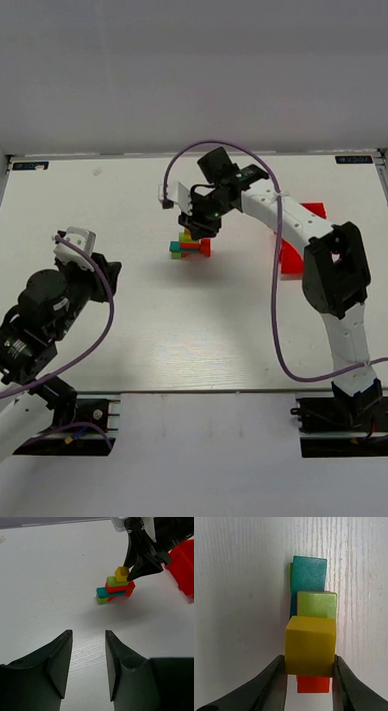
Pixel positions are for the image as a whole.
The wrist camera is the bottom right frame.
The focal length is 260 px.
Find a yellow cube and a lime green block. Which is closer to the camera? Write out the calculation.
Yellow cube: at (310, 643), depth ≈ 12.9 cm
Lime green block: at (316, 604), depth ≈ 15.9 cm
Compare the depths: 12.9 < 15.9
Closer: yellow cube
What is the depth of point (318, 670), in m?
0.134
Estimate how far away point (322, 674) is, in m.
0.135
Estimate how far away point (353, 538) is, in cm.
22.5
